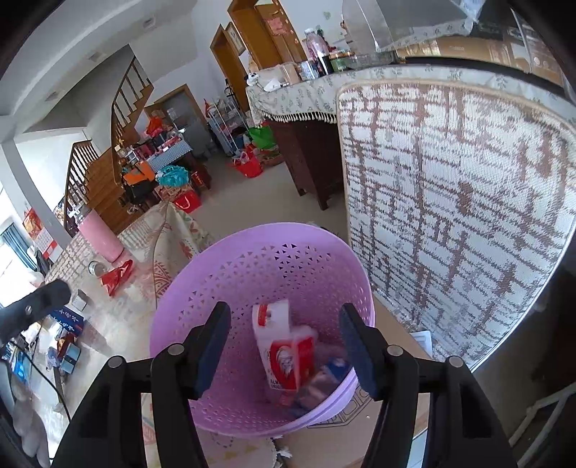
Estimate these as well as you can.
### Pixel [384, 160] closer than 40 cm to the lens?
yep

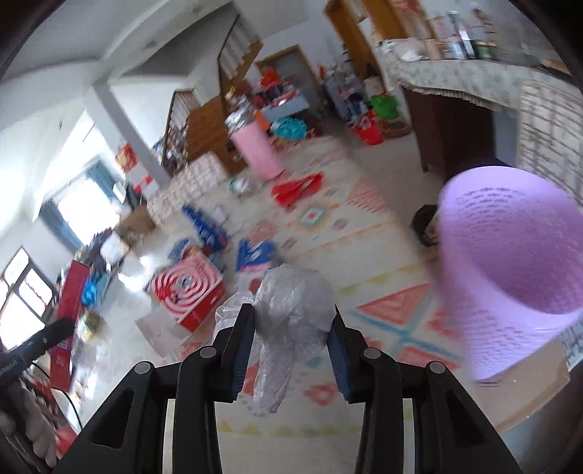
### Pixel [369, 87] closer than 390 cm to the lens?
yep

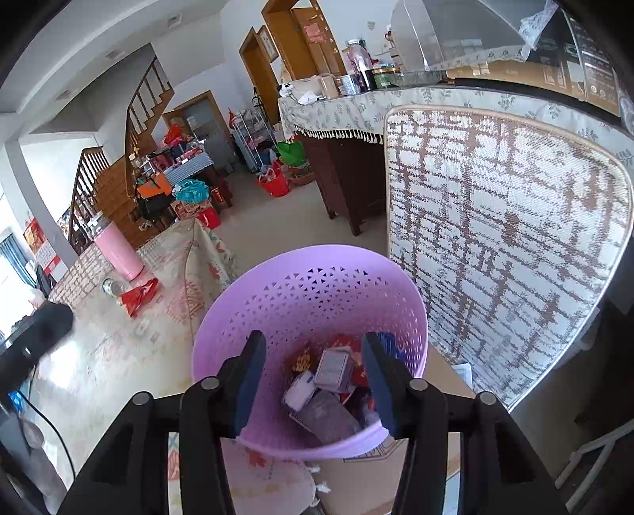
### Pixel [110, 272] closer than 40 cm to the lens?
nope

